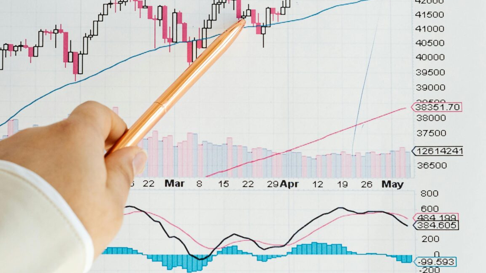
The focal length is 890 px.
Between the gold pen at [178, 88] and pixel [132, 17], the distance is 4.2 centimetres.
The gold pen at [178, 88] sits 39.3 centimetres from the camera.
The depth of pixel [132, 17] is 40.9 centimetres.
